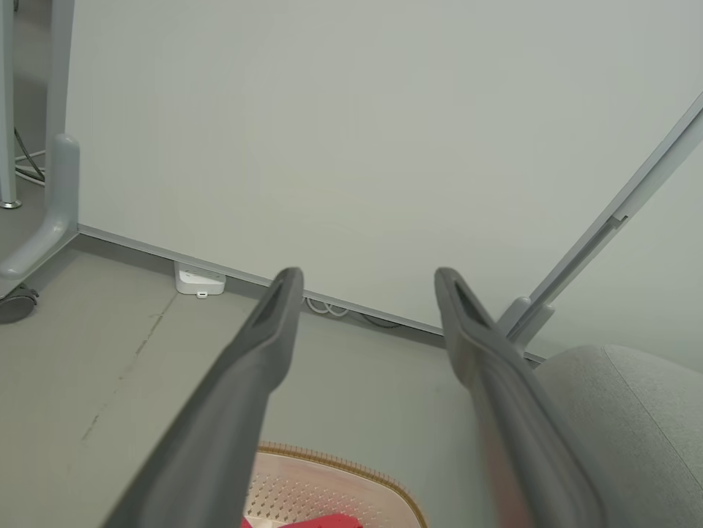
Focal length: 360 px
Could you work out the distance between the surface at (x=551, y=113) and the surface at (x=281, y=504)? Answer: roughly 72 centimetres
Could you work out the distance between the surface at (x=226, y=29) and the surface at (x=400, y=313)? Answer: roughly 63 centimetres
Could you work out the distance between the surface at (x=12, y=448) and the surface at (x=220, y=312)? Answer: roughly 36 centimetres
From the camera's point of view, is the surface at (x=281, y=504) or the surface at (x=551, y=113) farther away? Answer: the surface at (x=551, y=113)
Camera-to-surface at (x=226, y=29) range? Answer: roughly 51 centimetres
